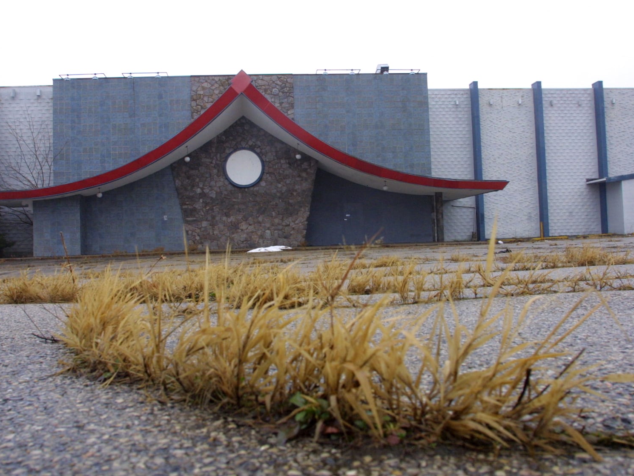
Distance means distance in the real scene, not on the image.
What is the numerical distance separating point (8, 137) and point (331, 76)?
1516cm

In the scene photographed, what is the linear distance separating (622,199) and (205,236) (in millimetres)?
19744

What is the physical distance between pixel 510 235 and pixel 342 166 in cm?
1135

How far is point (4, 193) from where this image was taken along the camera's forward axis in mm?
17802

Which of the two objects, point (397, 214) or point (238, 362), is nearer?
point (238, 362)

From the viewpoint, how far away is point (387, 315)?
2.52 metres

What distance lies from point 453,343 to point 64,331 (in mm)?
1782

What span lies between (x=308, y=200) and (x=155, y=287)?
15025mm

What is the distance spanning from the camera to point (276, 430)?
118cm

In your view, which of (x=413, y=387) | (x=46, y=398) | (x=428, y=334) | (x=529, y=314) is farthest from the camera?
(x=529, y=314)

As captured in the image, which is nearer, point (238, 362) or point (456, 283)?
point (238, 362)

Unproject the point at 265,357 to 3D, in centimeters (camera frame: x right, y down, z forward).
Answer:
(-14, 33, 137)

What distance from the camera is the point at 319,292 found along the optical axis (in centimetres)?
257

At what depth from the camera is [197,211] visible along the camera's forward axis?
18.4 metres

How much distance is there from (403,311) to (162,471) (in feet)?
6.08

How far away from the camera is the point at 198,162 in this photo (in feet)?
60.4

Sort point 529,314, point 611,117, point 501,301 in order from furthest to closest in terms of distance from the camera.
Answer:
point 611,117
point 501,301
point 529,314

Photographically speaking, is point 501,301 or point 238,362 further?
point 501,301

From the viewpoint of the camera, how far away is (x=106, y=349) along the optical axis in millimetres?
1762

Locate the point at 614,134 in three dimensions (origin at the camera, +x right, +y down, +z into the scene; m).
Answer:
(15.41, -5.36, 25.27)

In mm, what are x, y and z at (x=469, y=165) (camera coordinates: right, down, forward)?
(7583, -3611, 24328)

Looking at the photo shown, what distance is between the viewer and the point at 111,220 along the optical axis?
64.0ft

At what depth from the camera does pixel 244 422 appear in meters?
1.23
